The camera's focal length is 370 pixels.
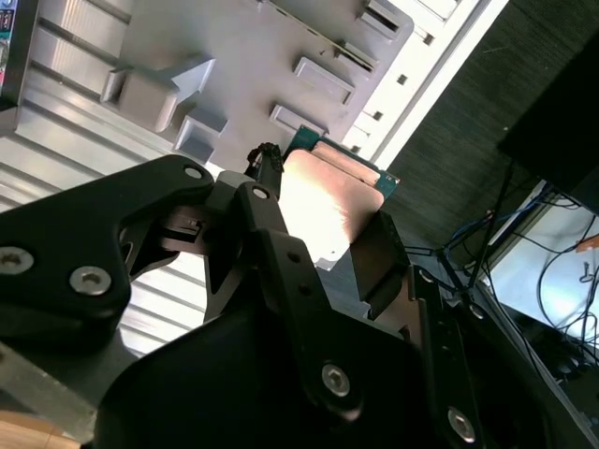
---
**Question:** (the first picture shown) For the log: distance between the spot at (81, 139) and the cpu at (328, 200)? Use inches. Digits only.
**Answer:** 13.0

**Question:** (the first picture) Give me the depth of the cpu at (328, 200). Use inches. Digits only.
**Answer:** 5.9

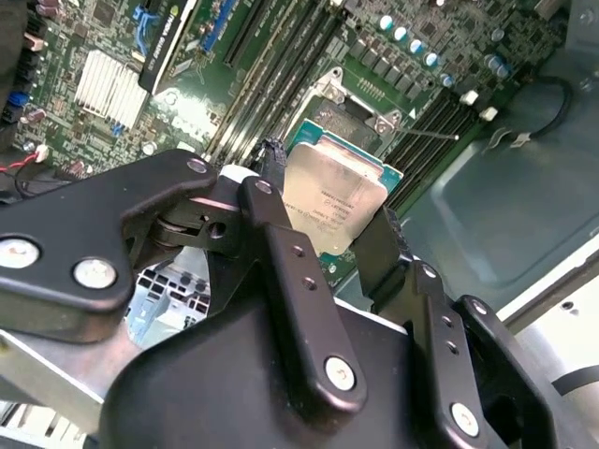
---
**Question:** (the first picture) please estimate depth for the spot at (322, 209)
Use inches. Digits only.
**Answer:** 6.0

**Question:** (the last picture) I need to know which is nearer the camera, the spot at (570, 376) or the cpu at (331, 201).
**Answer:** cpu at (331, 201)

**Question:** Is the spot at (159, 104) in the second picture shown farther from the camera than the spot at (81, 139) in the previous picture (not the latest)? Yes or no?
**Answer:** no

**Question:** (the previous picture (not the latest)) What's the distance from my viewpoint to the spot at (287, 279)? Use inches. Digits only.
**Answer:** 3.2

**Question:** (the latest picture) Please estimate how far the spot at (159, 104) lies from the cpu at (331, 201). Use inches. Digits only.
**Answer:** 7.6

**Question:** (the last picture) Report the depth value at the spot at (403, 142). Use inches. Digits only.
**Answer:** 11.5

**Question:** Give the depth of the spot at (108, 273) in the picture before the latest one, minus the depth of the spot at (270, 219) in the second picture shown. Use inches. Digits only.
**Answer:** -1.3

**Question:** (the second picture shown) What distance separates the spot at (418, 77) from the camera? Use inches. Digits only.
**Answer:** 10.5

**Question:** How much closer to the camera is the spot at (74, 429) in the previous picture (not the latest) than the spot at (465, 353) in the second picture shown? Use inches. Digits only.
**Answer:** 1.1

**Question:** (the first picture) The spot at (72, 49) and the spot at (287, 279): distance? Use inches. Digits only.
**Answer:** 14.4

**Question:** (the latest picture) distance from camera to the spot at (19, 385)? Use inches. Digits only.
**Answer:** 2.5

